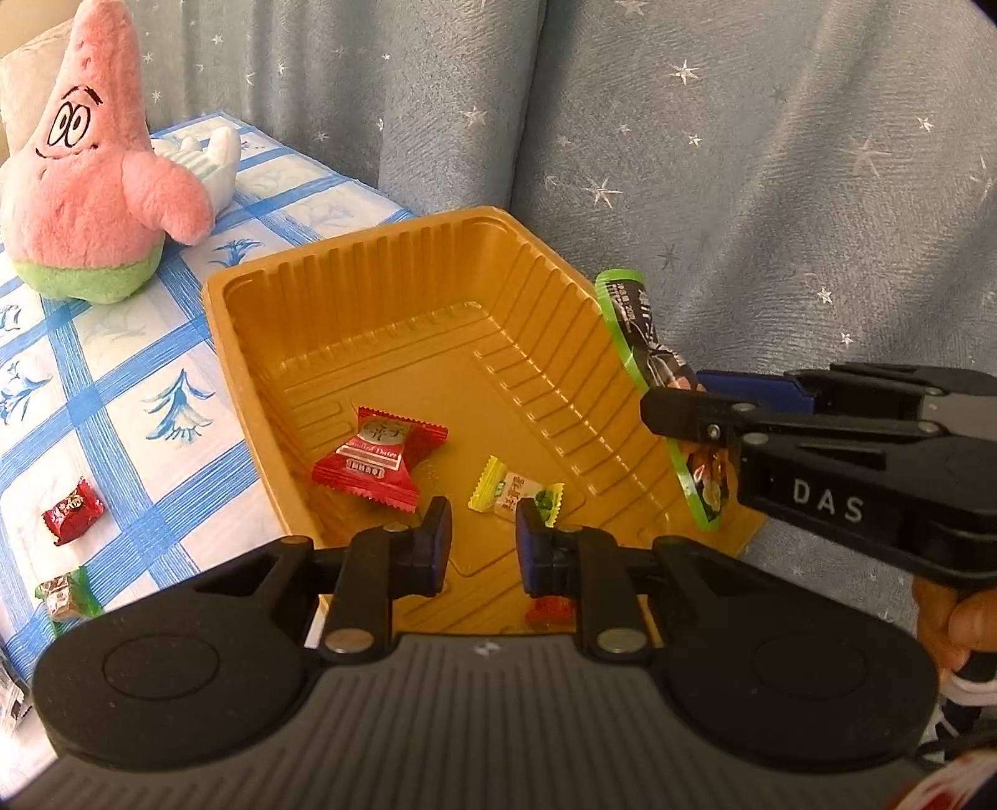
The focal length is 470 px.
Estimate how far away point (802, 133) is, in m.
0.209
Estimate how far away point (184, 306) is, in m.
0.292
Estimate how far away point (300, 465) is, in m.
0.205
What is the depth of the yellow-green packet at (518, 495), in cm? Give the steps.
Physical span ≈ 2.5 cm
Opposite edges: (508, 520), (526, 477)
Span in the image = √((526 − 508)² + (520 − 477)²) = 47 px
Depth = focal length × physical span ÷ span in the image = 470 × 2.5 ÷ 47 = 25.0 cm
